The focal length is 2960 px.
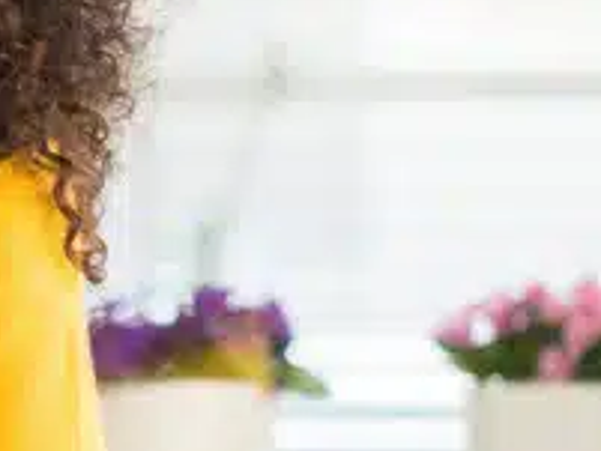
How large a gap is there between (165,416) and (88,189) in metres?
1.42

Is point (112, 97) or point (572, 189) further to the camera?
point (572, 189)

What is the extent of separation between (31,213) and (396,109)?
170cm

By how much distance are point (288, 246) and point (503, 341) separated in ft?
1.00

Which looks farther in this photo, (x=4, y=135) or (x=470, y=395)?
(x=470, y=395)

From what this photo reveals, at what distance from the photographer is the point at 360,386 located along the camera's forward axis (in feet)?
10.7

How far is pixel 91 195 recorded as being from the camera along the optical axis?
164 cm

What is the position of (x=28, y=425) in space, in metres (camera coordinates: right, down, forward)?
(-0.14, 0.10, 1.53)

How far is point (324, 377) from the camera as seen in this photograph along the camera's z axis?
3.24 m

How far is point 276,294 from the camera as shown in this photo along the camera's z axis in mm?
3261

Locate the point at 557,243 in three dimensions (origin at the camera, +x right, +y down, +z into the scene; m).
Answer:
(0.28, 0.02, 3.26)

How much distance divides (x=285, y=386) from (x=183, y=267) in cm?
22

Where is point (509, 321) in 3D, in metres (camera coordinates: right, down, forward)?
(0.22, 0.10, 3.08)

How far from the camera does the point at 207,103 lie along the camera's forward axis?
3.28 metres

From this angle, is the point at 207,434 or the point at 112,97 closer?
the point at 112,97

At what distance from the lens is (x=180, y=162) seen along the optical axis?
328cm

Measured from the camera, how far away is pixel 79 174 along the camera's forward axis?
1.63m

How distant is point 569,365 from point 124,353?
0.46m

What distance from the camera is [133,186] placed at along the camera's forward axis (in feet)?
10.8

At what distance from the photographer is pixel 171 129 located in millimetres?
3272

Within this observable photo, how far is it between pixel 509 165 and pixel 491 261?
0.11 metres
